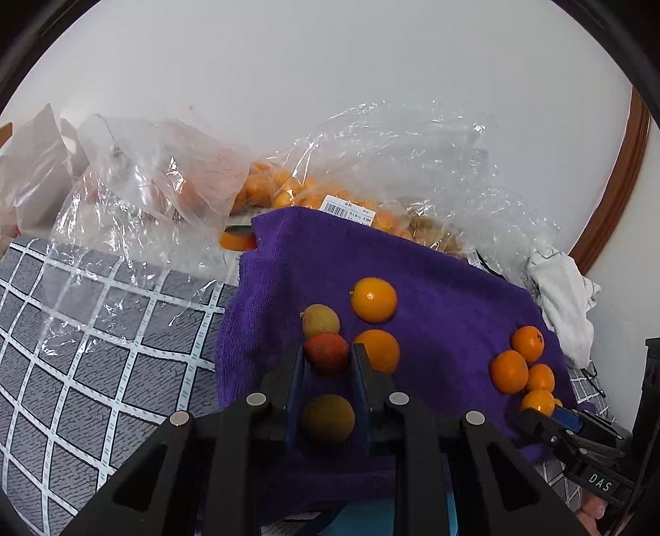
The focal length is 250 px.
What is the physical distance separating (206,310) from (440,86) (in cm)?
38.8

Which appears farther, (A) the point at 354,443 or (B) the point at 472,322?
(B) the point at 472,322

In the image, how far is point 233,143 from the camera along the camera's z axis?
0.957 ft

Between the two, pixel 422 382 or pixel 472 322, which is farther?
pixel 472 322

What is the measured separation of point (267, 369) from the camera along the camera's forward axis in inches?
4.58

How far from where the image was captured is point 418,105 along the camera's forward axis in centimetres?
26.6

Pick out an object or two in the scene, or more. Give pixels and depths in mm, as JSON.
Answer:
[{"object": "reddish fruit", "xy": [327, 351], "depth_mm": 115}]

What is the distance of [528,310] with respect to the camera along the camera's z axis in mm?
258

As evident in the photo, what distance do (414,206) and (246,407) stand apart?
0.311 meters

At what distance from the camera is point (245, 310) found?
12.9cm

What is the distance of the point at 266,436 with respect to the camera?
0.065 metres

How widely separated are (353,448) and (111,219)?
23.7 centimetres

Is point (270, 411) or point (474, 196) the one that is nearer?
point (270, 411)

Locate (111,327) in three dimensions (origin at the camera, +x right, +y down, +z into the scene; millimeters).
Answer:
(-139, 27, 120)

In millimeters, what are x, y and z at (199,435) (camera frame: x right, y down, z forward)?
(-40, 47, 63)

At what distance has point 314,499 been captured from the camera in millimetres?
72

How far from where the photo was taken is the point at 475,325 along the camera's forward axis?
0.232 m

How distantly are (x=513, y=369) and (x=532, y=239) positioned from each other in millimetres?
307
